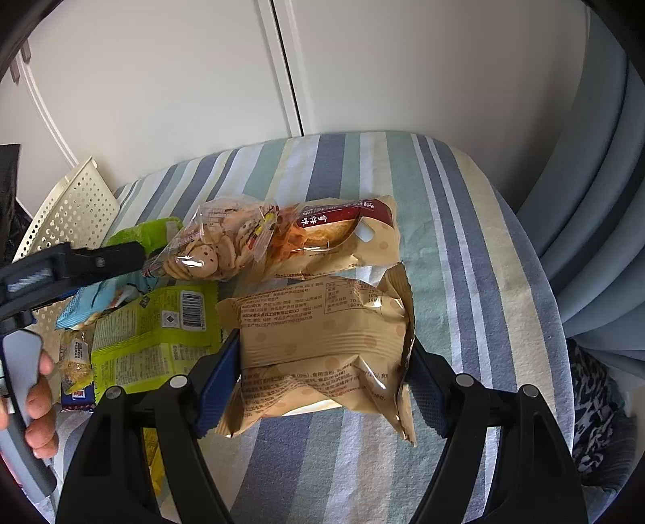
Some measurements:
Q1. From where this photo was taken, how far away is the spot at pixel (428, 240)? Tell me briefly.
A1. Depth: 7.1 in.

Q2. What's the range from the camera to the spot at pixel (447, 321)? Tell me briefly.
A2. 5.6 in, roughly.

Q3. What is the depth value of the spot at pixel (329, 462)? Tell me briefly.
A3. About 4.0 in from the camera.

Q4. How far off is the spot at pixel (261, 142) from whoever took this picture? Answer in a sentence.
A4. It's about 11.6 in away.

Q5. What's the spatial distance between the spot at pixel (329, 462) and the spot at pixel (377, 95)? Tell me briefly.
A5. About 13.3 in apart.

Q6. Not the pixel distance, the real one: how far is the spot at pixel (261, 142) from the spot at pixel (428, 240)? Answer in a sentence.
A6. My estimate is 9.6 in.

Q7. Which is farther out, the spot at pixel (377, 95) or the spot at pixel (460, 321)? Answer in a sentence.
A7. The spot at pixel (377, 95) is the farther one.

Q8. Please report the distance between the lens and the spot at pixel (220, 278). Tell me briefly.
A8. About 6.3 in.

